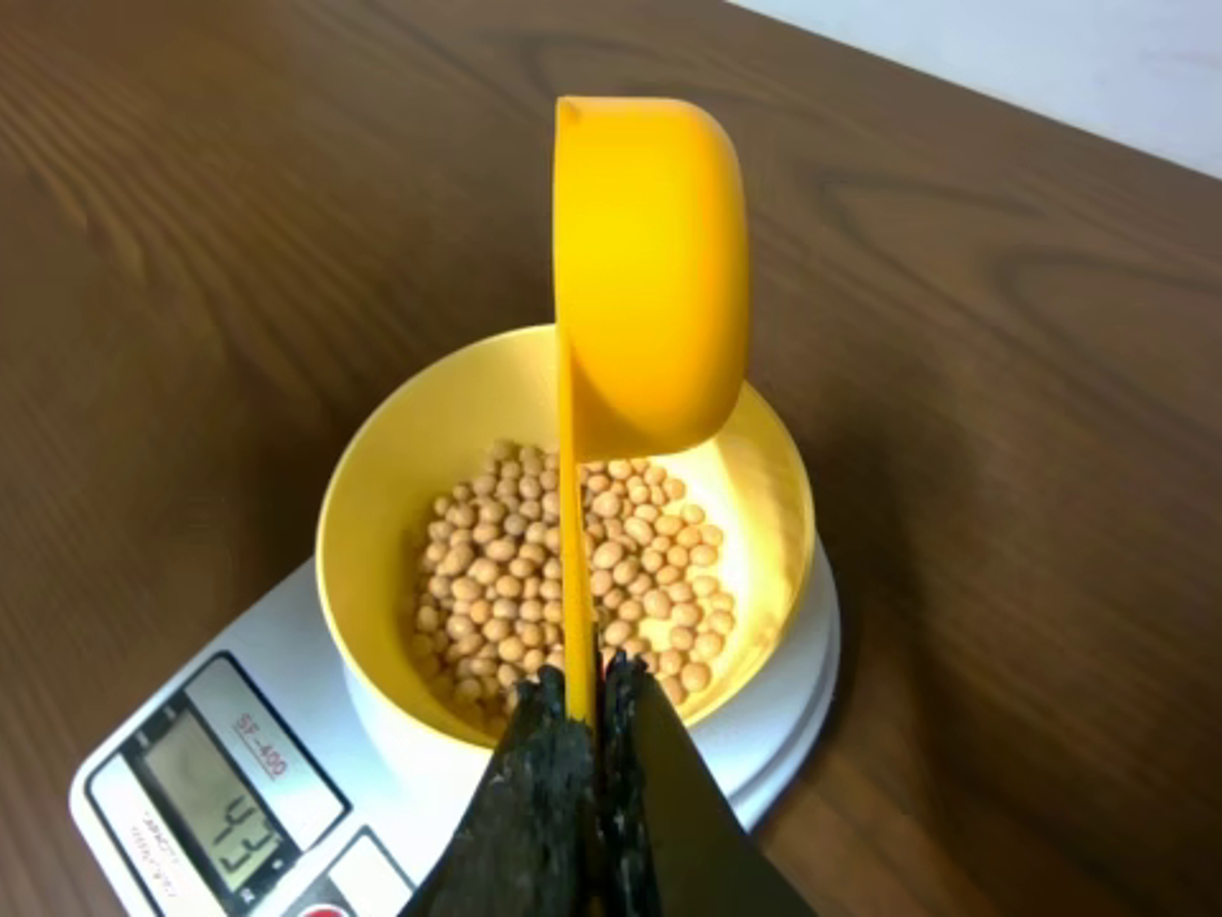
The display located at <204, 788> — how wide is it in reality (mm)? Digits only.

20

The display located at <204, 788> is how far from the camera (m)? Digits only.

0.235

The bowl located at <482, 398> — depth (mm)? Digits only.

239

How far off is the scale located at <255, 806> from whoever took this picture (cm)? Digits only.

23.0

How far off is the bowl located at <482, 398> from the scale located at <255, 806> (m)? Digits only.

0.131

